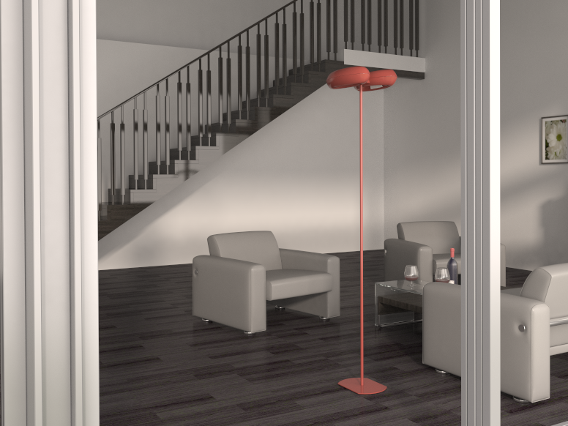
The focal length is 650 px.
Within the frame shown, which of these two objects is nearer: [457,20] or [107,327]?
[107,327]

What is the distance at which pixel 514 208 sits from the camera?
27.7 ft

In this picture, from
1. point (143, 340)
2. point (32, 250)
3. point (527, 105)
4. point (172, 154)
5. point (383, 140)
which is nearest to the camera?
point (32, 250)

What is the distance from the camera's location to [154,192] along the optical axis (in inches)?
306

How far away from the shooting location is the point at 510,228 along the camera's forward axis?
8512 millimetres

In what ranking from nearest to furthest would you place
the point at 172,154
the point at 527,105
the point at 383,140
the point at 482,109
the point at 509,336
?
the point at 482,109, the point at 509,336, the point at 527,105, the point at 172,154, the point at 383,140

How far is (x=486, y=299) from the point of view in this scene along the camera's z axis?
2527 millimetres

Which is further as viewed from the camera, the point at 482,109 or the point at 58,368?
the point at 482,109

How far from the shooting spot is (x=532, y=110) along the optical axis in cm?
813

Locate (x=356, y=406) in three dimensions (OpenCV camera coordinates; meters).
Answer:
(0.37, 1.00, 3.42)

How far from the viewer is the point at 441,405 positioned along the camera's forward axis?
3.44 meters

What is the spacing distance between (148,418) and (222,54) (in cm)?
679

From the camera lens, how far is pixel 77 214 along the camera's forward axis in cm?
167

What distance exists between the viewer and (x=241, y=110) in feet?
28.5

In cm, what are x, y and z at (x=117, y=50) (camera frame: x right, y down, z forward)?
(-219, -213, 845)

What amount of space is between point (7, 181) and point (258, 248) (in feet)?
13.2

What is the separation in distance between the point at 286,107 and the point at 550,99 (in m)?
3.31

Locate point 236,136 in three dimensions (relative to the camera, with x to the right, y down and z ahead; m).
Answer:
(-0.61, -0.98, 8.28)

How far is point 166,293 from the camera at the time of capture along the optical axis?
6.72m

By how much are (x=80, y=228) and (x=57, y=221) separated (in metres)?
0.07

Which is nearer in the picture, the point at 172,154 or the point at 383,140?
the point at 172,154

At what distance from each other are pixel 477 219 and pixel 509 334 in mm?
1184

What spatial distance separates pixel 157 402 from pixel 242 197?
610 centimetres
